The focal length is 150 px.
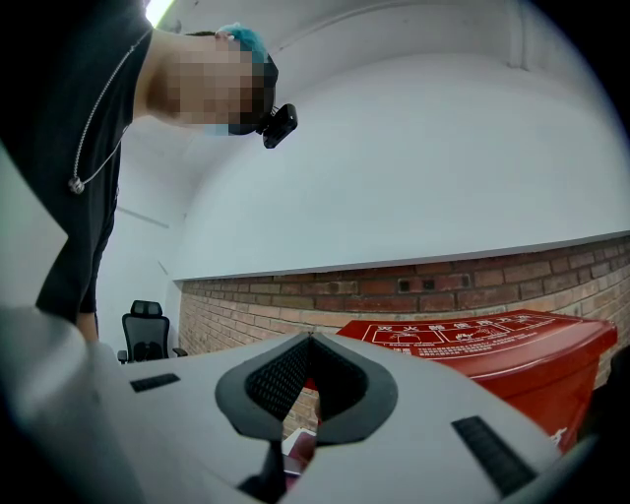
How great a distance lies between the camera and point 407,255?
0.32m

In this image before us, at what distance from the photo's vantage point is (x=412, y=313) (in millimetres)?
384

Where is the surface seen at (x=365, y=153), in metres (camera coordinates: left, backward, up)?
(-0.174, -0.440, 0.342)

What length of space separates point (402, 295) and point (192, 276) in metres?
1.36

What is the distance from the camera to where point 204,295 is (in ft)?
3.72

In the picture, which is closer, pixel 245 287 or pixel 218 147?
pixel 245 287

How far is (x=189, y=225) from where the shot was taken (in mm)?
1349

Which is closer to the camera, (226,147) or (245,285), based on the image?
(245,285)

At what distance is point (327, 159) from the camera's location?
1.692 ft

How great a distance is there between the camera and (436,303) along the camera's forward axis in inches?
13.99

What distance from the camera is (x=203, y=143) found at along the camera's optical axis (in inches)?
56.72

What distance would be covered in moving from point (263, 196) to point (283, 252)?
33.7 centimetres

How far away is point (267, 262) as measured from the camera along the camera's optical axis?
1.788 ft

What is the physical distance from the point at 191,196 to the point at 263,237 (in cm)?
206.6

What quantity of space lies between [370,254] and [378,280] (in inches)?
5.88

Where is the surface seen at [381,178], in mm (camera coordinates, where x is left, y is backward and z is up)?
(-197, -392, 219)

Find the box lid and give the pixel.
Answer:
(473,340)
